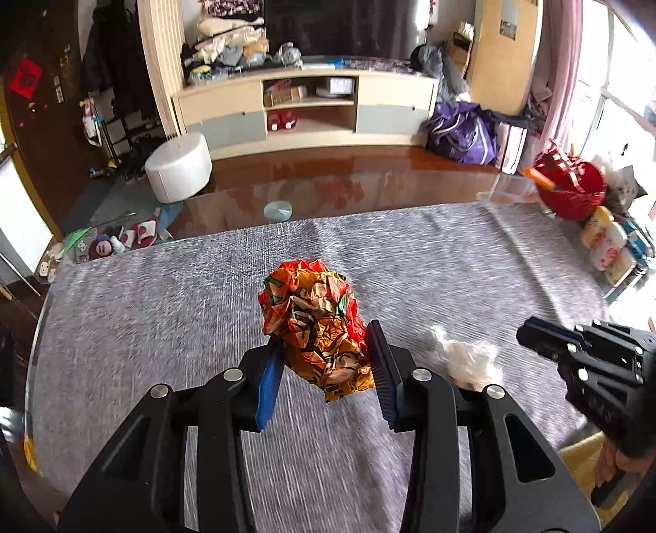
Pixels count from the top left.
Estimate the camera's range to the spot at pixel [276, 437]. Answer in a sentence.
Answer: The spot at pixel [276, 437] sits 181 millimetres from the camera.
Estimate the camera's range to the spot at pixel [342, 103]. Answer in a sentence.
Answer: The spot at pixel [342, 103] sits 1210 millimetres from the camera.
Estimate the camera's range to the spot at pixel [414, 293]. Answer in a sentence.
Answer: The spot at pixel [414, 293] sits 280 millimetres from the camera.
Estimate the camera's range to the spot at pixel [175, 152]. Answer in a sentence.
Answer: The spot at pixel [175, 152] sits 914 millimetres from the camera.
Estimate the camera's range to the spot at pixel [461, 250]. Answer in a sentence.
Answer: The spot at pixel [461, 250] sits 325 millimetres from the camera.
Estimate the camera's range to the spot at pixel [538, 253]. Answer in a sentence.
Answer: The spot at pixel [538, 253] sits 325 millimetres from the camera.
